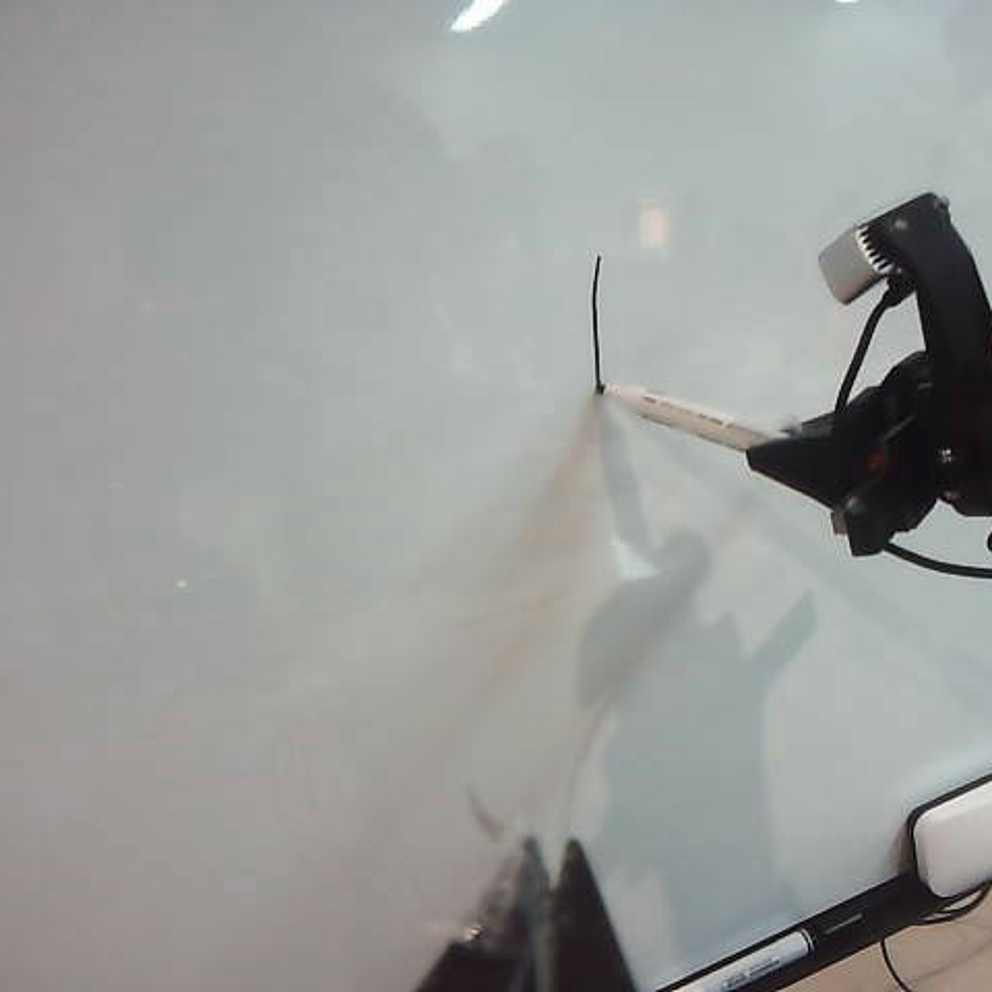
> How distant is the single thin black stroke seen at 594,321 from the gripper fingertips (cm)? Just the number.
42.1
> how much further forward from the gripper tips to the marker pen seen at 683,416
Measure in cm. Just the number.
39.1
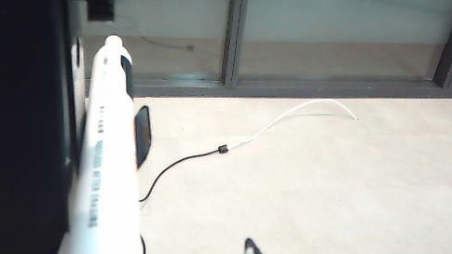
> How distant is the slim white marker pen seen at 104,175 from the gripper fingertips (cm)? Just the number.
2.1
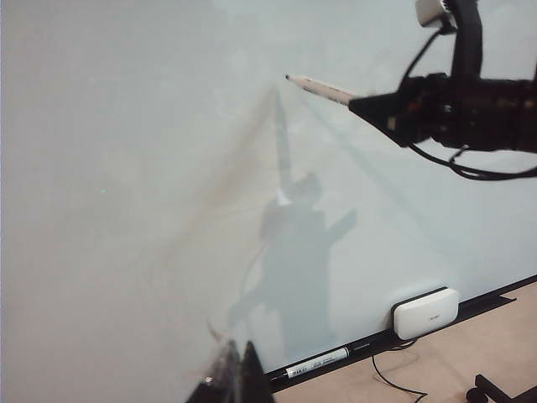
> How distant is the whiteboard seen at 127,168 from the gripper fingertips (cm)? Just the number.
38.2
